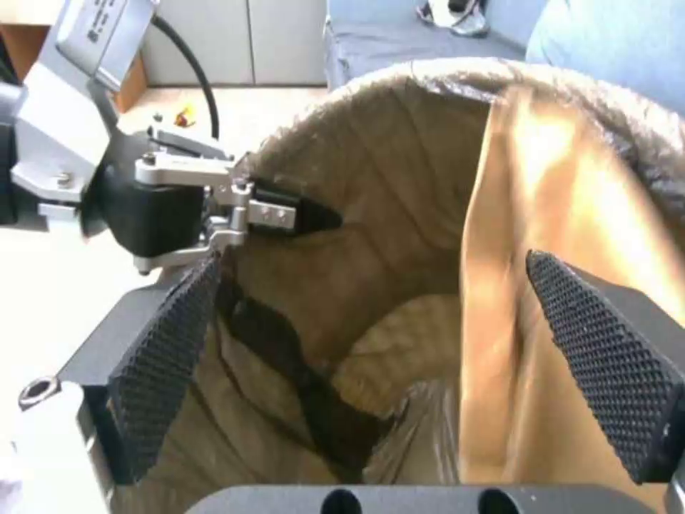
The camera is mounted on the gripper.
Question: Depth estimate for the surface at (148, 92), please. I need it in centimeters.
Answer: 174.3 cm from the camera.

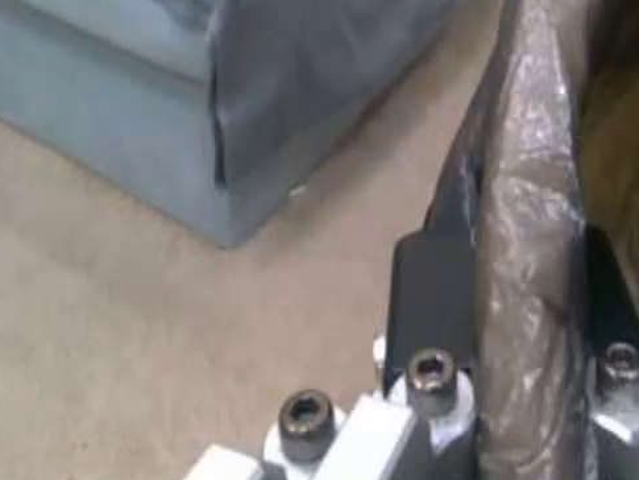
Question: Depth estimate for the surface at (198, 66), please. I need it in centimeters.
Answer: 62.2 cm from the camera.

